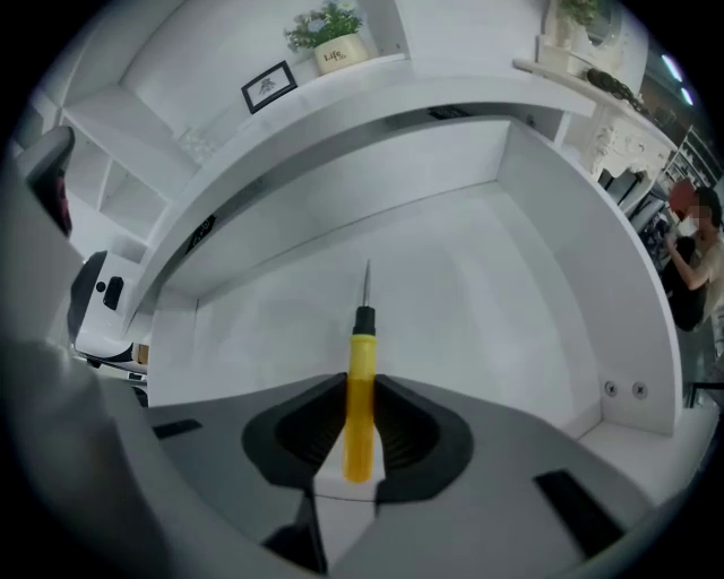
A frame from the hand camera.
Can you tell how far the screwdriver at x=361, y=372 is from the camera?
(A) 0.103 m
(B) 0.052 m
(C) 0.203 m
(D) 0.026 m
(A)
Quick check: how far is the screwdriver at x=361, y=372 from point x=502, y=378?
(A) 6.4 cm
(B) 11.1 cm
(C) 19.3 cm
(B)
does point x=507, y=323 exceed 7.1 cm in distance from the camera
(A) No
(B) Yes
(B)
